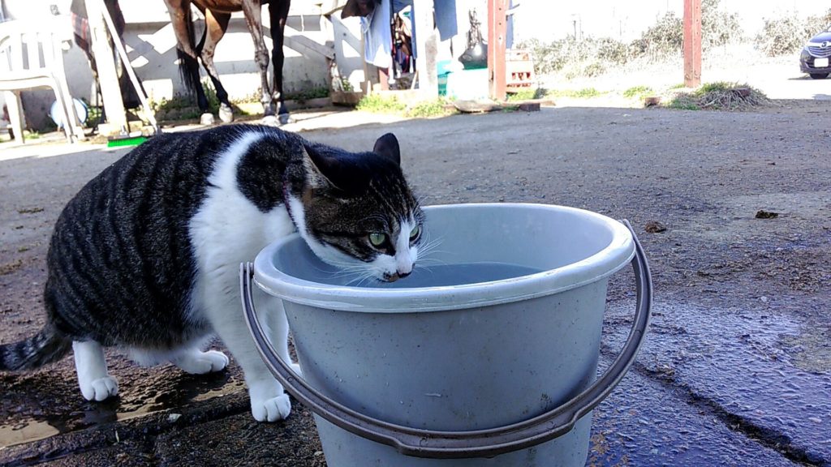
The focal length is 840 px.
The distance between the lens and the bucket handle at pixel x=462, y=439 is 0.630m.
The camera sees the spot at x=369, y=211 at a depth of 0.901m.
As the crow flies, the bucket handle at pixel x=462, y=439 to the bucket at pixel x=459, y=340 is 0.077m.
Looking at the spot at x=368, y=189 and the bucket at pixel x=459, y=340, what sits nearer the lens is the bucket at pixel x=459, y=340.
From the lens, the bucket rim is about 0.590m away.
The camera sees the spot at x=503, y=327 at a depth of 0.617m.
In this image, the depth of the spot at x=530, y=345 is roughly 0.633m.
